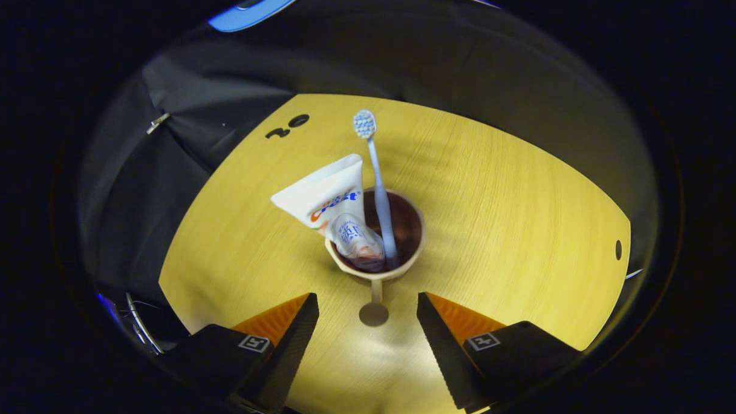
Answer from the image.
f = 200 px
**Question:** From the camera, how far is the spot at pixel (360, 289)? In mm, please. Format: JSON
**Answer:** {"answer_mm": 225}

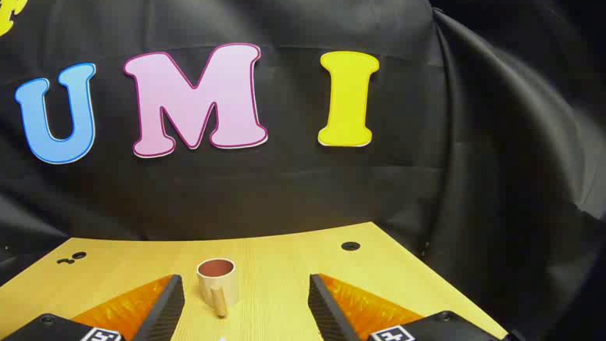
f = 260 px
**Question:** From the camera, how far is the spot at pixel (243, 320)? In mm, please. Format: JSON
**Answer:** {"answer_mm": 392}

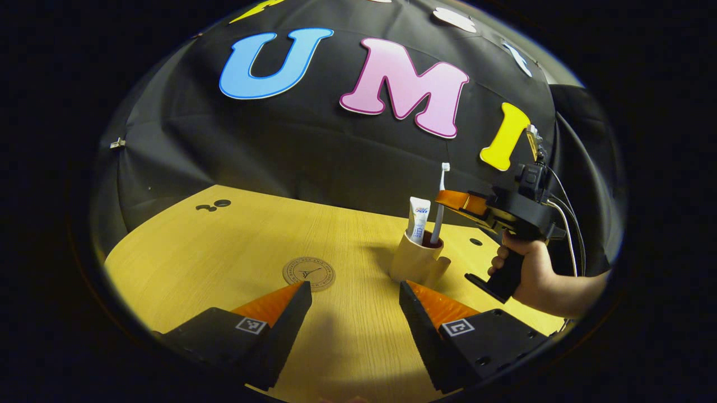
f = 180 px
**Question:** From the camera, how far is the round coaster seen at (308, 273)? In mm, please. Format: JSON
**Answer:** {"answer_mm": 273}

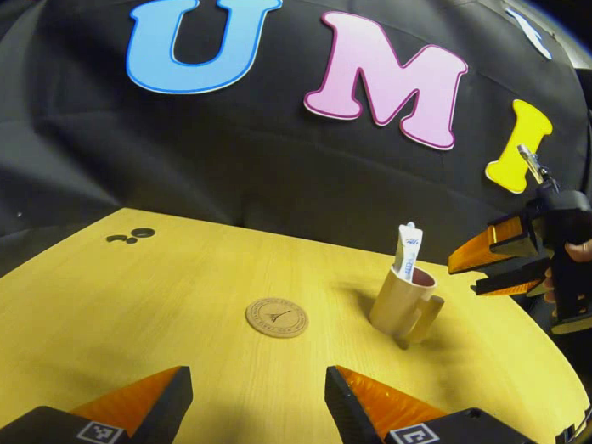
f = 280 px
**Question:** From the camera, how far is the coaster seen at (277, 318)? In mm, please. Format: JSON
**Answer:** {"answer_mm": 340}

